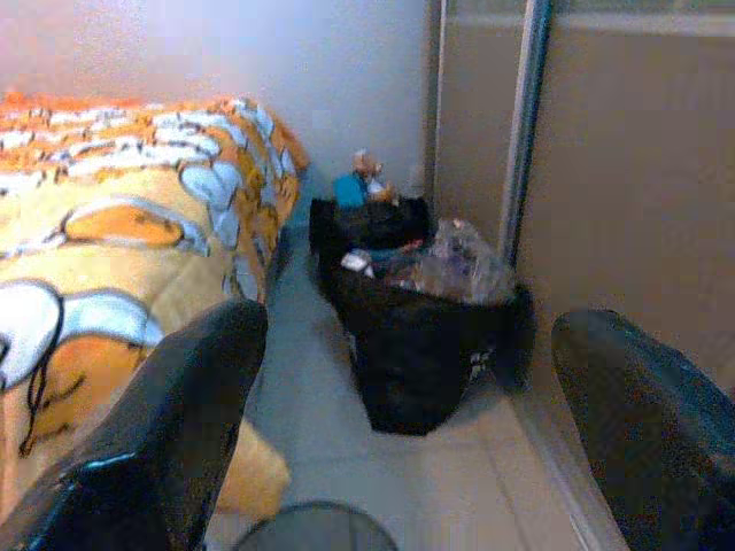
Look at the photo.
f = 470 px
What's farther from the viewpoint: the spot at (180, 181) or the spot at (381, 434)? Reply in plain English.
In this photo, of the spot at (180, 181) and the spot at (381, 434), the more distant one is the spot at (381, 434).

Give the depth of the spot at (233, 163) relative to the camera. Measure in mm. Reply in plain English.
The spot at (233, 163) appears at a camera distance of 1003 millimetres.

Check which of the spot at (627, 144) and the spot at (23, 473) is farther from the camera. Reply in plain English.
Given the spot at (627, 144) and the spot at (23, 473), the farther one from the lens is the spot at (627, 144).

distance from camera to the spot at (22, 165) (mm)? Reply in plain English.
From the viewpoint of this photo, the spot at (22, 165) is 824 millimetres away.

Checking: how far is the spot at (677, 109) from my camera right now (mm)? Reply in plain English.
The camera depth at the spot at (677, 109) is 584 millimetres.

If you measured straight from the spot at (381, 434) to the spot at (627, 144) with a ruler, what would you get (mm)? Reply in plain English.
The Euclidean distance from the spot at (381, 434) to the spot at (627, 144) measures 734 millimetres.

